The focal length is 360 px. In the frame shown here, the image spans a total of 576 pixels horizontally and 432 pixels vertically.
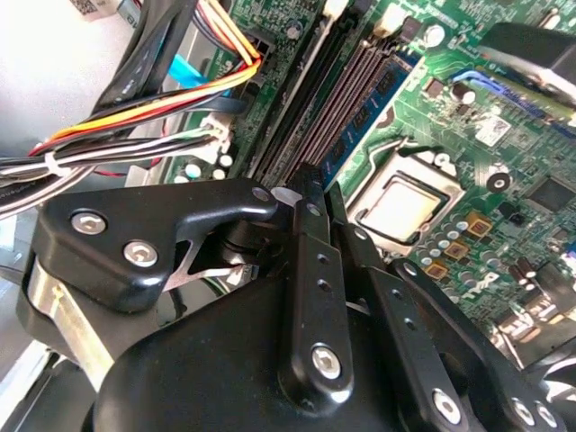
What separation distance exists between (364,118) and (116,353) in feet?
0.413

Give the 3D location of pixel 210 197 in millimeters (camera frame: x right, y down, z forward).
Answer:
(-22, -5, 103)

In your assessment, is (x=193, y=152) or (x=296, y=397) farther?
(x=193, y=152)

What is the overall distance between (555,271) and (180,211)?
0.737 ft

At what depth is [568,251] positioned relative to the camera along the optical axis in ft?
0.683

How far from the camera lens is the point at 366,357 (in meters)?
0.080

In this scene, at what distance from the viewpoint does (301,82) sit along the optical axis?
148 millimetres

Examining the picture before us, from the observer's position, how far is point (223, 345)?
6.8cm

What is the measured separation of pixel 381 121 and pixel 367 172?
0.088ft

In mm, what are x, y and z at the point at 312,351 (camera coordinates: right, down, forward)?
(5, 26, 67)

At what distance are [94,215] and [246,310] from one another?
0.039m

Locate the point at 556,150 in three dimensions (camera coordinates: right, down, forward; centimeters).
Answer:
(13.4, -3.1, 17.6)

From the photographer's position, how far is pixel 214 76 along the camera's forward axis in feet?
0.533

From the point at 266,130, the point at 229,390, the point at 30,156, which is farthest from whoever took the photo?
the point at 266,130

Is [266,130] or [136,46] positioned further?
[266,130]

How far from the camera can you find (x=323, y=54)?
0.146m

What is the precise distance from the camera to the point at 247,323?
2.94 inches

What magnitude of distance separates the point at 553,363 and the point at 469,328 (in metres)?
0.127

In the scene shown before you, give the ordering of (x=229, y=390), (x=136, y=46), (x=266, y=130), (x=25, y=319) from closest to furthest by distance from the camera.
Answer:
(x=229, y=390) → (x=25, y=319) → (x=136, y=46) → (x=266, y=130)

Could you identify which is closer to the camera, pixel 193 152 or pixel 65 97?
pixel 193 152

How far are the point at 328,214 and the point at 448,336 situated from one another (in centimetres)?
6.1

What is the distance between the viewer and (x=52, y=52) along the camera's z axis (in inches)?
6.74

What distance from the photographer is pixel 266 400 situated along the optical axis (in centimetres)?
6.1
